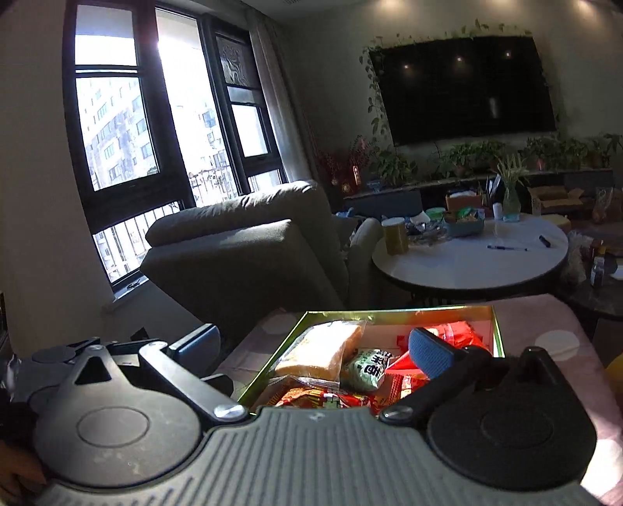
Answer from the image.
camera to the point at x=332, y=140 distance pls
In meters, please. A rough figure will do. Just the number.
2.5
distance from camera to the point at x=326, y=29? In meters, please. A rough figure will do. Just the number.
2.0
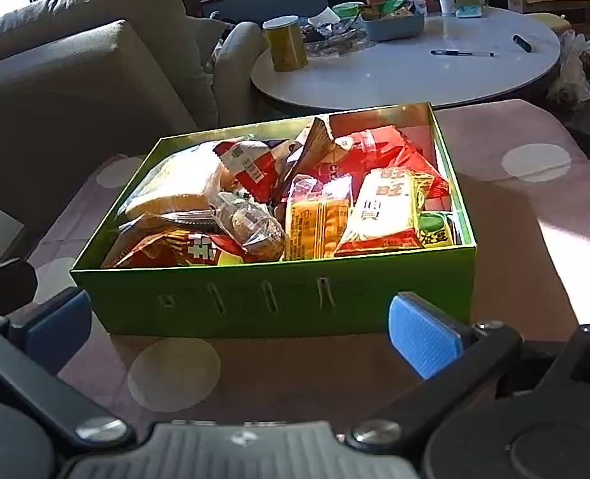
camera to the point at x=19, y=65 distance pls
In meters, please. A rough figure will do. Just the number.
0.6
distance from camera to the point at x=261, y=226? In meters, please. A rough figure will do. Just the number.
0.3
